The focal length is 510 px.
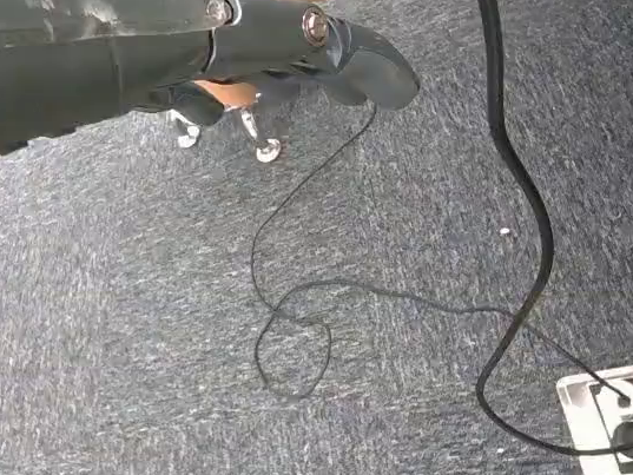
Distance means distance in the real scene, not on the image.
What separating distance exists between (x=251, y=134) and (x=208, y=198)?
0.474ft

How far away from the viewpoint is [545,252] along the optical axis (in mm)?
290

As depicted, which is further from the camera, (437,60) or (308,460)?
(437,60)

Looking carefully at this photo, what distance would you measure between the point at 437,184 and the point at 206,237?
0.412 m

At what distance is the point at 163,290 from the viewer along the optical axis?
2.929 ft

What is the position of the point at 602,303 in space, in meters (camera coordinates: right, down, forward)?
(0.327, 0.076, 0.592)

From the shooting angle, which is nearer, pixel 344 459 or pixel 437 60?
pixel 344 459

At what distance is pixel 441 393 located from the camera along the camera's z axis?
623 mm

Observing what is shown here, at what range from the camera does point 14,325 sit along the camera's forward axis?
1.026 m

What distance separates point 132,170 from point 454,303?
0.744 meters

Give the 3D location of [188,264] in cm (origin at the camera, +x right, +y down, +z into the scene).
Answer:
(-23.1, 4.9, 89.5)

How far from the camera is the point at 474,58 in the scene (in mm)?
822

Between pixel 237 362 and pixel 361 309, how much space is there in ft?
0.692

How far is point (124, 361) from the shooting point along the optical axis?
86.2 cm

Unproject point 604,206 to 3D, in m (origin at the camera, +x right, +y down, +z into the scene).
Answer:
(0.353, -0.037, 0.640)

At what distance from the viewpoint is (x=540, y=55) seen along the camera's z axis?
773mm

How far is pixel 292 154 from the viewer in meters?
0.902

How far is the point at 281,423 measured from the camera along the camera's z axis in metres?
0.693

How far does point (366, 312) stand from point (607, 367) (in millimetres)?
293

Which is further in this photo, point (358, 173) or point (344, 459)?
point (358, 173)

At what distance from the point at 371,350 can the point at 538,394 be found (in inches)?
8.16
